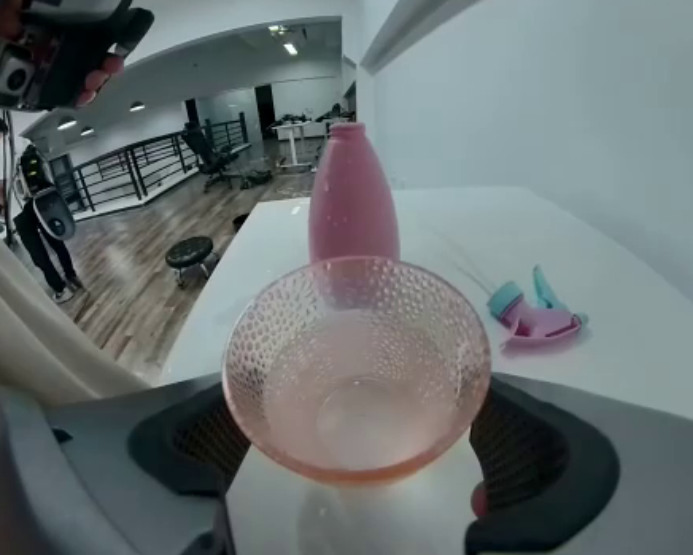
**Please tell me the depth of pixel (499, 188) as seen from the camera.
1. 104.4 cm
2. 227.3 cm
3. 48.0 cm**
3

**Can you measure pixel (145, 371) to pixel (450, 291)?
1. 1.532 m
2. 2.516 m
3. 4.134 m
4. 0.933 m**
1

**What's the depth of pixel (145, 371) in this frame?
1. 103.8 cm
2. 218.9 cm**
1

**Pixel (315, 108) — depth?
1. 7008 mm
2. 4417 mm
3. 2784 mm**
2

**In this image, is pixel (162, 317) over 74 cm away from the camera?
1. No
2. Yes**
2

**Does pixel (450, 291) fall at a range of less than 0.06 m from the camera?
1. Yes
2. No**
2

